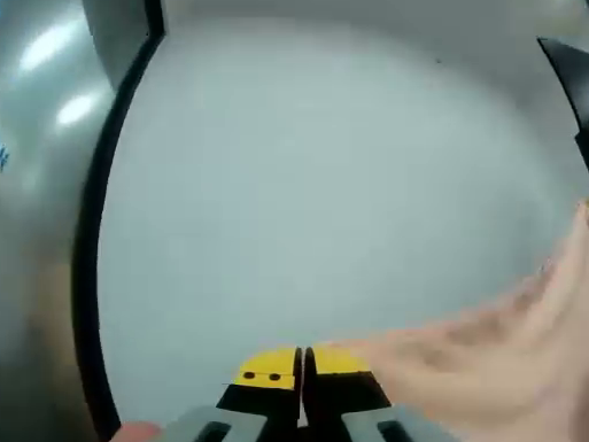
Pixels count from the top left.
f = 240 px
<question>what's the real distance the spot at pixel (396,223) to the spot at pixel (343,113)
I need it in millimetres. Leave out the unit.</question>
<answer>419</answer>
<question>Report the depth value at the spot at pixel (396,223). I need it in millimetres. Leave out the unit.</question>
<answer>648</answer>
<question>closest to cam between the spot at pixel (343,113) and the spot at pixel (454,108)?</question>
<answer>spot at pixel (343,113)</answer>
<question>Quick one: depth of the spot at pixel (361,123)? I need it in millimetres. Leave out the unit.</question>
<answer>771</answer>
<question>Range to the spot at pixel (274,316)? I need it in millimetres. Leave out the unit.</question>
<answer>510</answer>
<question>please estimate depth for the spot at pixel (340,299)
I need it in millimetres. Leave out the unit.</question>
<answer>548</answer>
